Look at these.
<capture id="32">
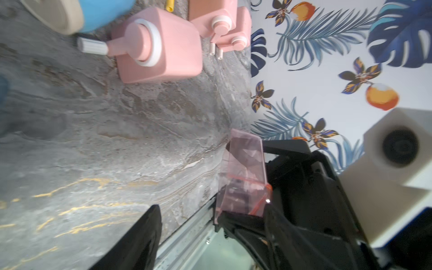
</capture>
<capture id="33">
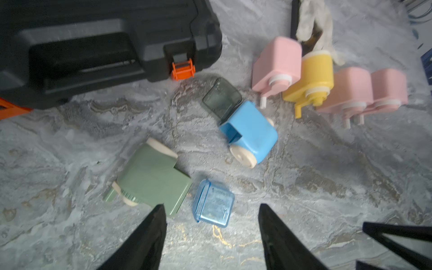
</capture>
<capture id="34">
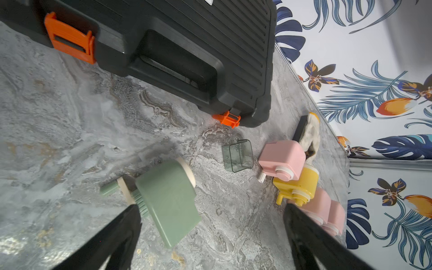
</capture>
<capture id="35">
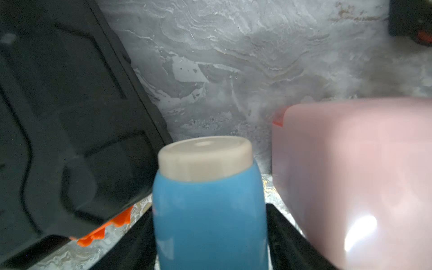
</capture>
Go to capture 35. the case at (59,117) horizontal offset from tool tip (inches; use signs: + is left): 2.6
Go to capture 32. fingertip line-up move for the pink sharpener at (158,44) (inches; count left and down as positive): [1.8, -3.5]
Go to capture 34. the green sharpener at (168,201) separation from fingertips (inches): 4.1
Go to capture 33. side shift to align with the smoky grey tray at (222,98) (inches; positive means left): -0.7
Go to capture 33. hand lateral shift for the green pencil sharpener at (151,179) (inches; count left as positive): 2.9
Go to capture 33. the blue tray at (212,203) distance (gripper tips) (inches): 5.5
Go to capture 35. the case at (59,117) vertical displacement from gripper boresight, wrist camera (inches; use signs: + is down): -2.5
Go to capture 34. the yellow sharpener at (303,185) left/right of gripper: right
